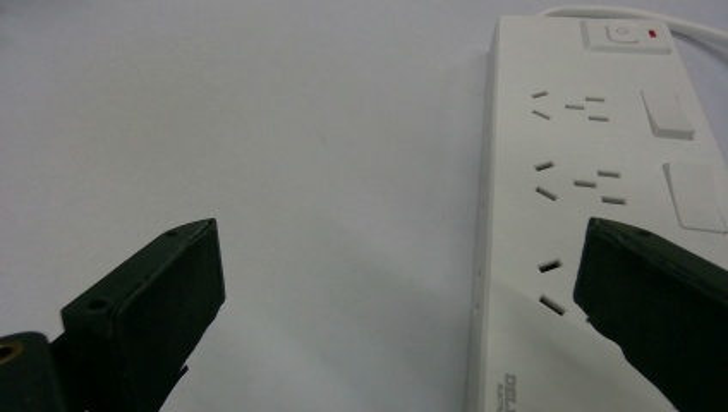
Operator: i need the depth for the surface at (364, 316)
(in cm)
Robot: 15 cm
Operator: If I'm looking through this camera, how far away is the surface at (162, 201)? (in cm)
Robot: 19 cm
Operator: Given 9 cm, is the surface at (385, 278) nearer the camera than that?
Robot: no
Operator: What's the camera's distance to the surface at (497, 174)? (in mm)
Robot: 148 mm
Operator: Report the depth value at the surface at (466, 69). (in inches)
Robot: 9 in
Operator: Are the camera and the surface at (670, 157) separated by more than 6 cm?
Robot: yes
